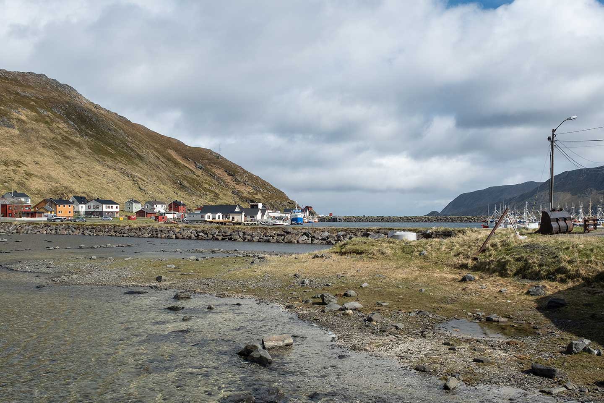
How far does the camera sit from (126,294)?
2498cm

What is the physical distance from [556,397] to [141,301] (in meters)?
21.0

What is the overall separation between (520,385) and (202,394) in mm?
9554

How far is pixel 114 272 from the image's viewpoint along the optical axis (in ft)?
113

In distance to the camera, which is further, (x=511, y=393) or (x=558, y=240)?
(x=558, y=240)

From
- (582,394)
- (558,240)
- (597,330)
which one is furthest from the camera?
(558,240)

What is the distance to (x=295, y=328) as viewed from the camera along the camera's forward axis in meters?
17.6

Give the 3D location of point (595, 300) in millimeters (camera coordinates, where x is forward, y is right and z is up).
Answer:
(19656, 15317, -5157)

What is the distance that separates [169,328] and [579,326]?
18.3 meters

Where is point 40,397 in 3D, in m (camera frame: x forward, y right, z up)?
(11.13, -7.73, -5.79)

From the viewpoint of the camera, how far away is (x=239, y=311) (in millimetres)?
20656

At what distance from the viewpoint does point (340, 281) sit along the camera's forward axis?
2877 centimetres

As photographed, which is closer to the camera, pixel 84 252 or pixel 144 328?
pixel 144 328

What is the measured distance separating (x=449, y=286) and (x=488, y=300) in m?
3.81

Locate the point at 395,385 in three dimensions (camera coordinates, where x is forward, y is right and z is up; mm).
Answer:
(11625, 2882, -5679)

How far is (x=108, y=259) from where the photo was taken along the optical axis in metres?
45.3

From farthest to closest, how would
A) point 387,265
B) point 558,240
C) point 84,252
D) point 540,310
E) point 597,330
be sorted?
point 84,252, point 387,265, point 558,240, point 540,310, point 597,330

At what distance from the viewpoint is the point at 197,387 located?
38.8 feet

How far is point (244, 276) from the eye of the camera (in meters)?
31.5

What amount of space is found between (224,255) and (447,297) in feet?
116

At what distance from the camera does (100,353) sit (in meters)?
14.5

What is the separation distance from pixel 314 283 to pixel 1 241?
7365cm

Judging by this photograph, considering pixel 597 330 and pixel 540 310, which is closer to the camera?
pixel 597 330
